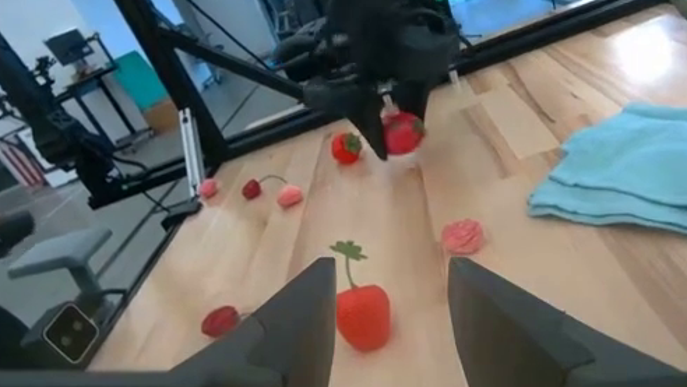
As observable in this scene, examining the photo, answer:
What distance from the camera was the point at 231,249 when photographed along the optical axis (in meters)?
0.508

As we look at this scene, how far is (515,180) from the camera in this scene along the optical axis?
40.0cm

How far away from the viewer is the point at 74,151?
810mm

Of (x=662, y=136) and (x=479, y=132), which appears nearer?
(x=662, y=136)

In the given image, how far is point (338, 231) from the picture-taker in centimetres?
44.9

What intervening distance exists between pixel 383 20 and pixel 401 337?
0.281m

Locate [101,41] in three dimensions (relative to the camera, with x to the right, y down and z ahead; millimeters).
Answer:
(-2592, -1630, 4872)

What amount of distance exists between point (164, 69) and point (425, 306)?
59.5 cm

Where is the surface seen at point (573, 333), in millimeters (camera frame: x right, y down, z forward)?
(35, 21, 67)

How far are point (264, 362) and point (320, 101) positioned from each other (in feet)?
1.279

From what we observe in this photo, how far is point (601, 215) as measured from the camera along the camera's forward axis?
1.030ft

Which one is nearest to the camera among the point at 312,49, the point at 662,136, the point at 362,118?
the point at 662,136

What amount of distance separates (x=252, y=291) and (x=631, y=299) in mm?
302

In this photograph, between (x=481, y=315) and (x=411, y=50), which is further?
(x=411, y=50)

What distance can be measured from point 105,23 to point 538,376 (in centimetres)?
574.4

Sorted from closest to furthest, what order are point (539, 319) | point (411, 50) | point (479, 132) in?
point (539, 319)
point (411, 50)
point (479, 132)

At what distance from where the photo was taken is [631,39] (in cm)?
56.2

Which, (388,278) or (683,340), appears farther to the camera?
(388,278)

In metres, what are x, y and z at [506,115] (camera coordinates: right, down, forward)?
(0.189, -0.091, 0.519)

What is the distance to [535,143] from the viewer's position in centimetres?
44.3

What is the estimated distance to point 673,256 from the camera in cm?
26.8

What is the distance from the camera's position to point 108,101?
4.771 meters

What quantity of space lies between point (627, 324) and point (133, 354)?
389mm
